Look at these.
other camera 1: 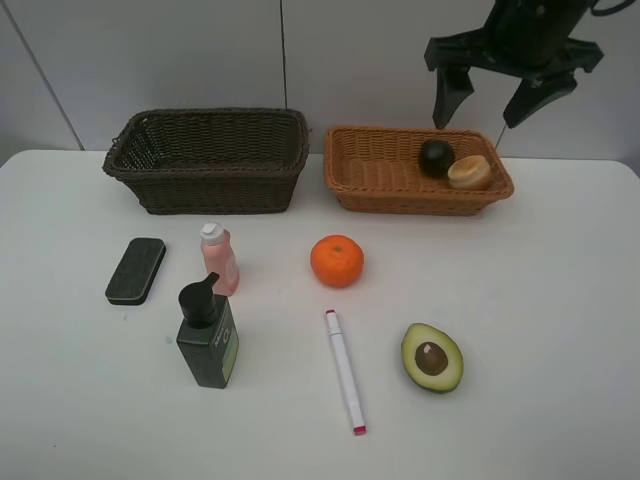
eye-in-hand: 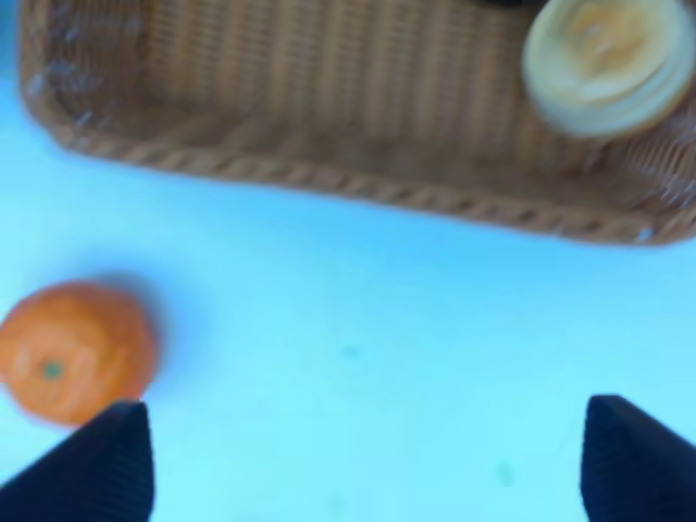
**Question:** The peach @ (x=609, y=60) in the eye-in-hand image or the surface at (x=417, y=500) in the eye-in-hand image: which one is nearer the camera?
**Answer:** The peach @ (x=609, y=60) in the eye-in-hand image

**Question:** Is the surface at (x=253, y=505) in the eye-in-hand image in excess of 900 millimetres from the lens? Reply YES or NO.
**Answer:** NO

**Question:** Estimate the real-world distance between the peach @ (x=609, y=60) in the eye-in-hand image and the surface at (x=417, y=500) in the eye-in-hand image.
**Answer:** Approx. 239 millimetres

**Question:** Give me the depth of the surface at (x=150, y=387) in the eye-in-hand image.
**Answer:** Approx. 354 millimetres

